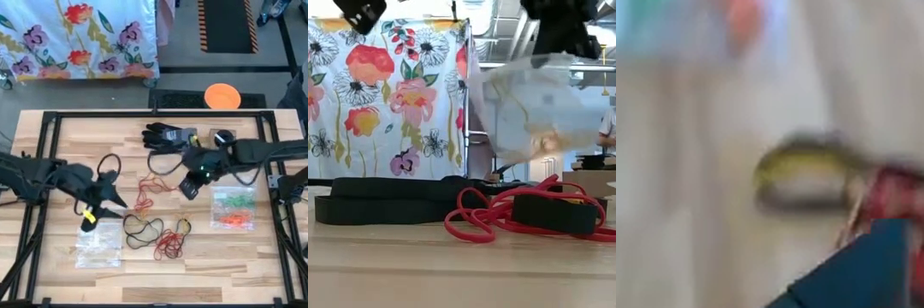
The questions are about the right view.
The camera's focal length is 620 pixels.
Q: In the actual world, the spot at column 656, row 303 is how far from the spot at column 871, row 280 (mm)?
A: 282 millimeters.
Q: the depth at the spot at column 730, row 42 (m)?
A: 0.471 meters.
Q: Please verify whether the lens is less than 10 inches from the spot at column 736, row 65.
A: No.
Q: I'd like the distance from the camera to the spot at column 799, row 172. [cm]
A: 39.0 centimeters.
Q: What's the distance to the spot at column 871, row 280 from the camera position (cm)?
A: 7.7 centimeters.
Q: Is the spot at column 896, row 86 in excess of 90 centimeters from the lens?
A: No.
